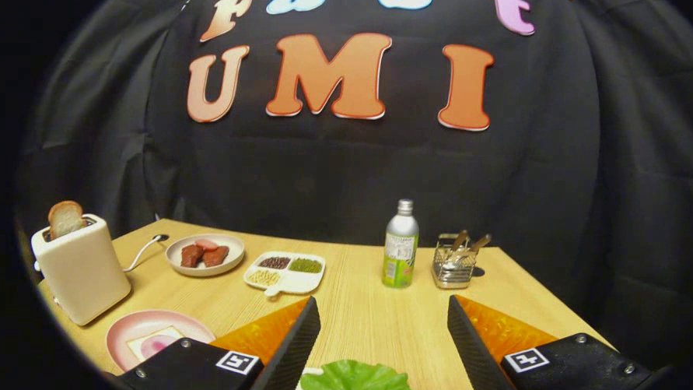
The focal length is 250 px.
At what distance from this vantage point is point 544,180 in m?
0.609

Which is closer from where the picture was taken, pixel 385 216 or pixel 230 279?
pixel 230 279

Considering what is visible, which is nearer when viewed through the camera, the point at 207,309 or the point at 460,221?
the point at 207,309

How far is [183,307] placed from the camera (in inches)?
13.10

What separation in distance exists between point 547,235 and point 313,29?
1081mm

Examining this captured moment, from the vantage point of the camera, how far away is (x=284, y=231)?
2.716 ft

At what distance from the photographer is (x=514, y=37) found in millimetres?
529

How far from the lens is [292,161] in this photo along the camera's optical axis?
0.764 meters

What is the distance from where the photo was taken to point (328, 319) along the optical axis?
35.7cm

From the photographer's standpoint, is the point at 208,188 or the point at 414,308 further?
the point at 208,188

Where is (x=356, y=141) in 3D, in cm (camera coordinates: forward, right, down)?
(70.9, 2.6, -17.4)

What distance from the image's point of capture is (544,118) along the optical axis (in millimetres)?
572

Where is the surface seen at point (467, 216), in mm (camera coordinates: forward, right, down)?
(694, 357, 72)

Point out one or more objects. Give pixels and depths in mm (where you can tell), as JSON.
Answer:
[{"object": "cream toaster", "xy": [82, 265]}, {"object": "spoon", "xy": [145, 249]}, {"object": "pink plate", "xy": [149, 329]}, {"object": "metal bottle", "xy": [400, 243], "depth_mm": 436}, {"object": "wooden table", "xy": [379, 317], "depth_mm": 360}, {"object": "wire cutlery basket", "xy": [456, 263]}]

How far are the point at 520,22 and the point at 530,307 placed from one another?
95.4 centimetres

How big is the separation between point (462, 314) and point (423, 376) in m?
0.226

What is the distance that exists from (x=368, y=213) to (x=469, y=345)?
2.184 feet

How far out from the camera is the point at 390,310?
38.0 cm
